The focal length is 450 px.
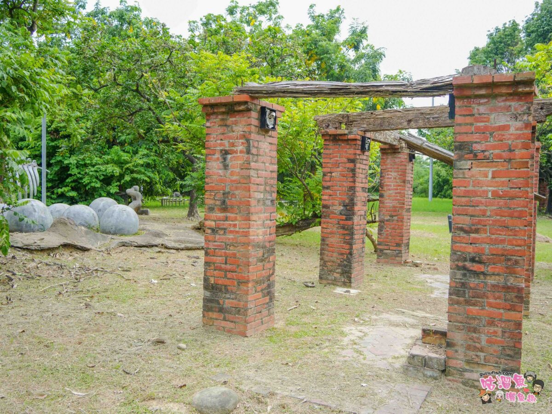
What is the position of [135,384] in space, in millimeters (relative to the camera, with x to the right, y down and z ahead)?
(-1227, 1559, 3924)

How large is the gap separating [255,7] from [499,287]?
2538 centimetres

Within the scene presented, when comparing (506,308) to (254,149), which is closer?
(506,308)

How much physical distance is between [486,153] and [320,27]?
76.7 feet

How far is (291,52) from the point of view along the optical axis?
1833cm

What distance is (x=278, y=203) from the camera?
1327 cm

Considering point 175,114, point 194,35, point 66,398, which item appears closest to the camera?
point 66,398

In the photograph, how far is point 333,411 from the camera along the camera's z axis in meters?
3.50

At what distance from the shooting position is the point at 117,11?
1151 inches

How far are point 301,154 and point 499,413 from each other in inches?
361

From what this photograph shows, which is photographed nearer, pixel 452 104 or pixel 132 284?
pixel 452 104

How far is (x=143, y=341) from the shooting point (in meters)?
5.01

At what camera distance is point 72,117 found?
15.0m

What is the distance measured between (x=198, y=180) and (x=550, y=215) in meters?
24.5

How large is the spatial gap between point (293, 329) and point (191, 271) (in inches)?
152

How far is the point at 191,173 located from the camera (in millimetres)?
14031

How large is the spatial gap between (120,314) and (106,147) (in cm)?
1687

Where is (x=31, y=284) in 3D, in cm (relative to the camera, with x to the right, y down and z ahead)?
(-397, 126, 728)

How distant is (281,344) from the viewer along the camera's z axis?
5004 millimetres

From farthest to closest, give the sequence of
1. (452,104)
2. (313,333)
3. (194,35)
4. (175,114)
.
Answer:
(194,35) → (175,114) → (313,333) → (452,104)

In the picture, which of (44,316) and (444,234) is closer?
(44,316)

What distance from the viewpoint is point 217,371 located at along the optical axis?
4219 millimetres

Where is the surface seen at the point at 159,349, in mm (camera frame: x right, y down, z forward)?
(-1241, 1517, 4766)
